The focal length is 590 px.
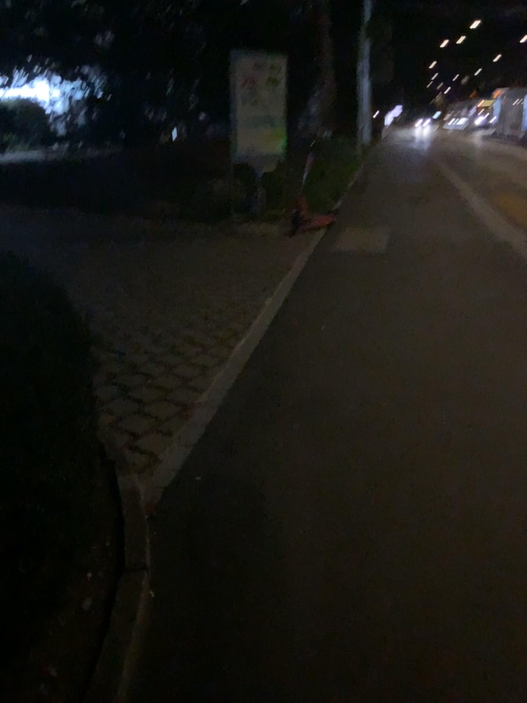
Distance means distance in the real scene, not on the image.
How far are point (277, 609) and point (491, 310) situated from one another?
357 cm

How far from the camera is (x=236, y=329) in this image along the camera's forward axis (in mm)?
4367

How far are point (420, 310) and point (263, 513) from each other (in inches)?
115

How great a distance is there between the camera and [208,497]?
7.86ft

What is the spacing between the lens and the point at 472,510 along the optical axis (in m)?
2.30

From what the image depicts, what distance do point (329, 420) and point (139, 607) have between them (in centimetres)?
152

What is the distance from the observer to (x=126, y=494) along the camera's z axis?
7.52 feet

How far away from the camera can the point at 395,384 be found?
135 inches

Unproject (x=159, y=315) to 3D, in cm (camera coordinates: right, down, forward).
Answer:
(-81, -22, 461)

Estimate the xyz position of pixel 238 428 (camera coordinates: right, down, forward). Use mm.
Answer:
(-118, 426, 2947)

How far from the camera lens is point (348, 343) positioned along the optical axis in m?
4.07

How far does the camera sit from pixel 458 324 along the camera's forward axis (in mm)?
4418

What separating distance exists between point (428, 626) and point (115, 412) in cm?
187

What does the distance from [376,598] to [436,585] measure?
0.72ft

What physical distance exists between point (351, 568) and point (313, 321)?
2.70 metres

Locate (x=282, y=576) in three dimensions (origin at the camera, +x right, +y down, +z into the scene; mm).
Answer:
(68, 780, 1961)

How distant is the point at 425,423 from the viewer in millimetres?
2973

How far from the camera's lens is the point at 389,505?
2.33m
